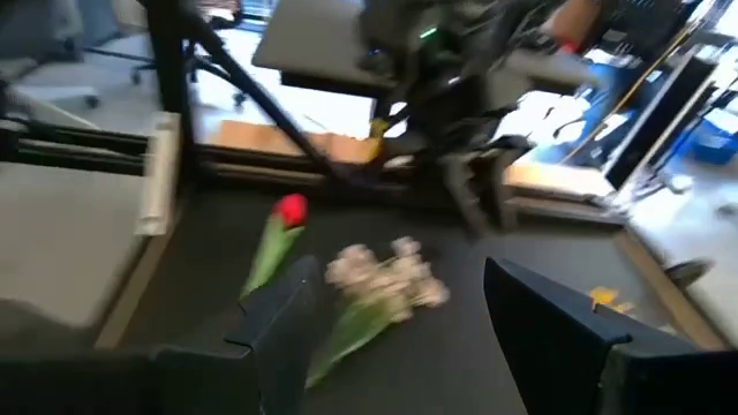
range to the spot at pixel column 406, row 40: 31 centimetres
closer to viewer the spot at pixel column 472, row 367 vs the spot at pixel column 74, row 163: the spot at pixel column 472, row 367
deeper object, the spot at pixel column 619, row 118 vs the spot at pixel column 182, row 105: the spot at pixel column 619, row 118
distance from camera to the spot at pixel column 345, row 165: 63 centimetres
the spot at pixel column 74, row 163 → the spot at pixel column 406, row 40 length: 50 centimetres
depth reading for the spot at pixel column 246, row 266: 45 centimetres
